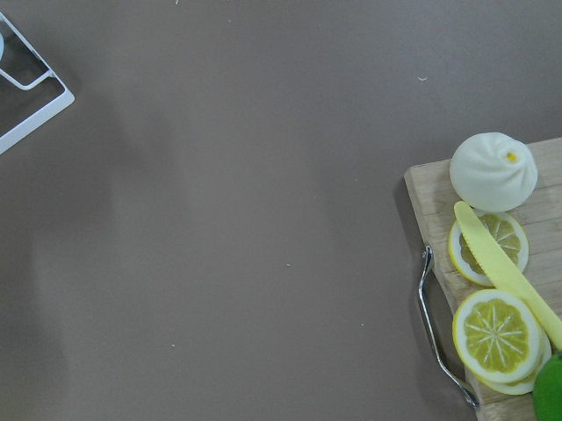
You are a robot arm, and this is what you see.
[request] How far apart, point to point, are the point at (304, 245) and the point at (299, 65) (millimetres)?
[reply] 161
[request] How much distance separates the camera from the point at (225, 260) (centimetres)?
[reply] 31.4
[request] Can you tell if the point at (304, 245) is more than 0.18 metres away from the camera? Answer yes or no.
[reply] yes
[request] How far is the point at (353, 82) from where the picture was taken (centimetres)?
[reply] 35.6
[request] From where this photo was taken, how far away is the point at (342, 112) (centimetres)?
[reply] 34.9
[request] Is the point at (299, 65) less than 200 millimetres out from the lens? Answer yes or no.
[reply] no
